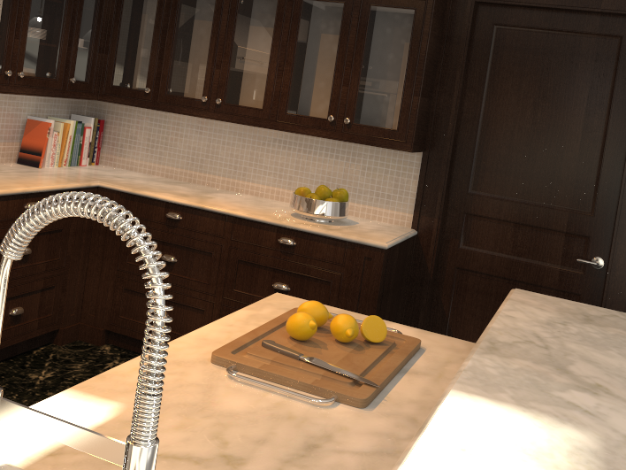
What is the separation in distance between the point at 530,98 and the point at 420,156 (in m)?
0.66

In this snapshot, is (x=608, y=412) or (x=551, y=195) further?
(x=551, y=195)

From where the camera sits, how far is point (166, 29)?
4446 mm

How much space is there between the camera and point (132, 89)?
15.0 feet

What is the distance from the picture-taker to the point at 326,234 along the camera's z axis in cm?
389

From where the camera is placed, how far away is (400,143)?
4.04m

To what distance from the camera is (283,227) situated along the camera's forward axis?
13.1 ft

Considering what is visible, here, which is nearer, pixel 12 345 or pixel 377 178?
pixel 12 345

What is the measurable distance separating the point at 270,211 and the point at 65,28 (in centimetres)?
155

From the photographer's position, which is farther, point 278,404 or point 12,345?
point 12,345

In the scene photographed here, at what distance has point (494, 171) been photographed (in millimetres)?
4276

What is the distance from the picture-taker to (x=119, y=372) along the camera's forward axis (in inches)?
67.8

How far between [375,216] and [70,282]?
1.73 metres

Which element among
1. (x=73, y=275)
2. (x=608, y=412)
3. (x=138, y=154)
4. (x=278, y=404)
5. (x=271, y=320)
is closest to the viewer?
(x=608, y=412)

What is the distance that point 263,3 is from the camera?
4218 millimetres

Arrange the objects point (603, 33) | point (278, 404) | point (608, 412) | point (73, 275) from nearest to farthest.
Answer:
1. point (608, 412)
2. point (278, 404)
3. point (603, 33)
4. point (73, 275)

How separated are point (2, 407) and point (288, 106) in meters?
3.56

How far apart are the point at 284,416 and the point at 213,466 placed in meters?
0.28

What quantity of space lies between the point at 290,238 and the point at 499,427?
2.76m

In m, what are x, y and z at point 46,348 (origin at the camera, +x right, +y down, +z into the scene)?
(-1.44, 0.61, 4.29)

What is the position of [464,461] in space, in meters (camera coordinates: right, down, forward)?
(0.21, 0.30, 1.13)

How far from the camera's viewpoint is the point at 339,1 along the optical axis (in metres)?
4.06

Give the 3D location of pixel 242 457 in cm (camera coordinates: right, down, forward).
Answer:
(-13, 39, 144)
